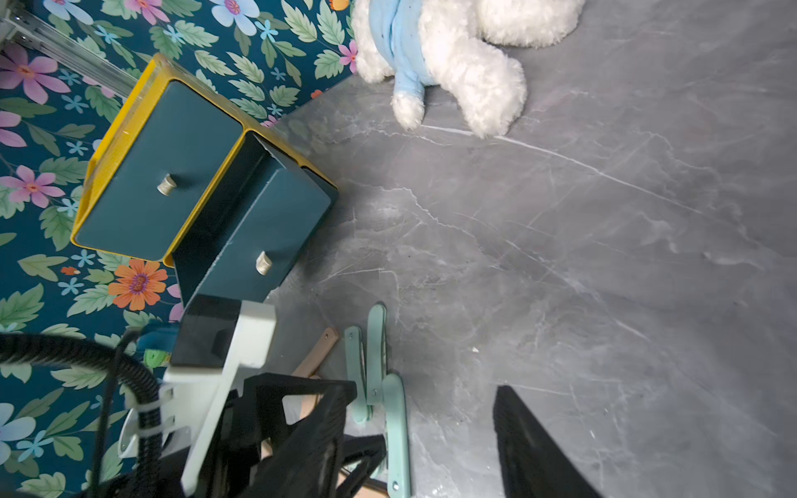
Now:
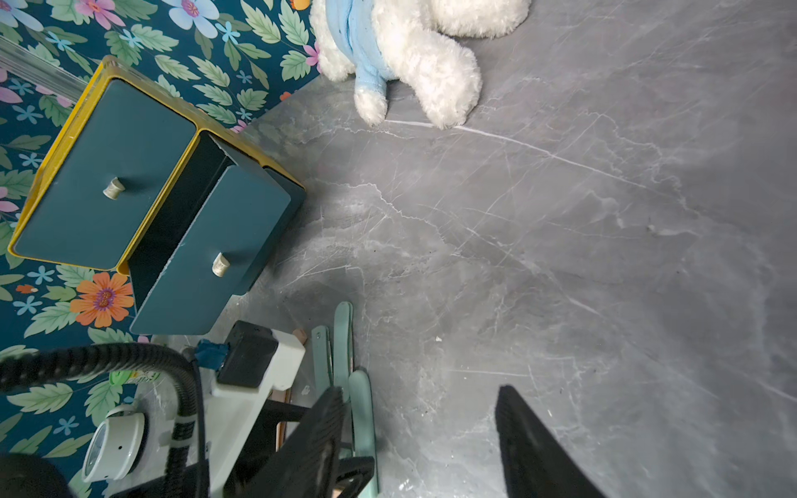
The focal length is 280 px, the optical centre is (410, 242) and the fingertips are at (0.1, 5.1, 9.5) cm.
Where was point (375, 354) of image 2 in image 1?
[408, 359]
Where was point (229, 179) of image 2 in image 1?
[277, 181]
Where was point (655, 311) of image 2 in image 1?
[709, 341]
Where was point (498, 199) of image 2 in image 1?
[540, 213]
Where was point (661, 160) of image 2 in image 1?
[719, 186]
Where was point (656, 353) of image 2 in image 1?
[709, 384]
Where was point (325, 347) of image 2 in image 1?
[358, 348]
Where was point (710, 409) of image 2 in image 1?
[766, 446]
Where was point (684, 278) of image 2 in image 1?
[742, 310]
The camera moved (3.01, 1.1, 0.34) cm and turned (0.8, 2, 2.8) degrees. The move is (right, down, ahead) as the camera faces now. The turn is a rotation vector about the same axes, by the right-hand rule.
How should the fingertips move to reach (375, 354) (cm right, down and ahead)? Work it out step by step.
Same point in image 1: (408, 359)
Lens distortion: small
Corrected for the turn = (408, 359) rotated by (-0.8, -2, -2.8) degrees = (404, 364)
Parallax in x = 404 - 375 = 29 px
Pixels from centre = 404 - 410 = -6 px
Depth = (focal length * move right - pixels from centre * move ahead) / parallax = (280 * 3.01 - (-6) * 0.34) / 29 = (842.8 - (-2.04)) / 29 = 844.84 / 29 = 29.1 cm
Right of the camera ≈ -3.7 cm
Down from the camera ≈ 10.8 cm
Offset = (right, down, depth) - fingertips = (-3.7, 10.8, 29.1) - (0.1, 5.1, 9.5) = (-3.8, 5.7, 19.6) cm
Between the fingers? no
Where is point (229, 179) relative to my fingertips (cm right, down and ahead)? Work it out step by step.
Same point in image 1: (277, 181)
Lens distortion: small
Corrected for the turn = (277, 181) rotated by (-0.8, -2, -2.8) degrees = (262, 191)
Parallax in x = 262 - 229 = 33 px
Pixels from centre = 262 - 410 = -148 px
Depth = (focal length * move right - pixels from centre * move ahead) / parallax = (280 * 3.01 - (-148) * 0.34) / 33 = (842.8 - (-50.32)) / 33 = 893.12 / 33 = 27.1 cm
Right of the camera ≈ -17.6 cm
Down from the camera ≈ -5.8 cm
Offset = (right, down, depth) - fingertips = (-17.6, -5.8, 27.1) - (0.1, 5.1, 9.5) = (-17.7, -10.9, 17.6) cm
Between the fingers? no
